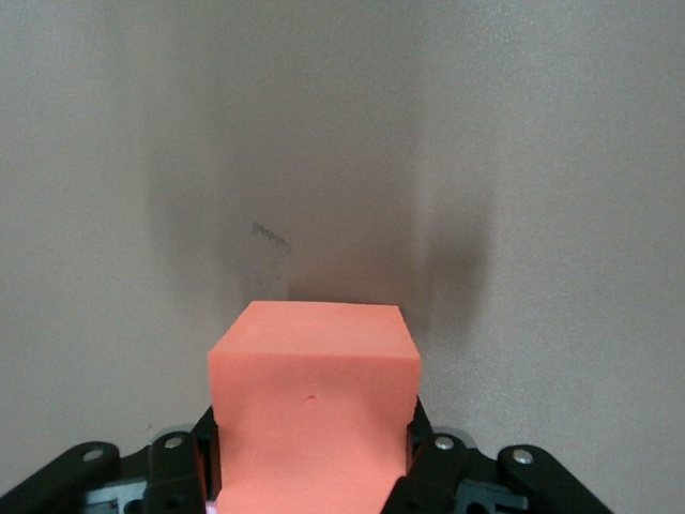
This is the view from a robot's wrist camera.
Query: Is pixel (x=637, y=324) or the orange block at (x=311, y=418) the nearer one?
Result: The orange block at (x=311, y=418)
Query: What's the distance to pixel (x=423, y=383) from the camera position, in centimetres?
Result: 18.0 cm
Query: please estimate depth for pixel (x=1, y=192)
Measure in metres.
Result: 0.204 m
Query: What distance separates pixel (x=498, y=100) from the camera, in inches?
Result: 6.1 in
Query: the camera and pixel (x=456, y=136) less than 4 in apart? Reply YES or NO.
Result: NO
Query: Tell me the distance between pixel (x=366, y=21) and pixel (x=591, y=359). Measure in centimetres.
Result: 16.0 cm
